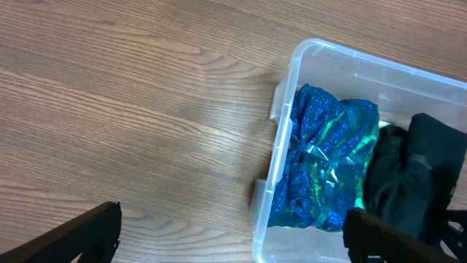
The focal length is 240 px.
Question: The glittery blue cloth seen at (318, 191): left or right of the hand?
[A] right
[B] left
Answer: A

Question: Say the depth of the glittery blue cloth.
[A] 685 mm
[B] 326 mm
[C] 3029 mm
[D] 1441 mm
Answer: B

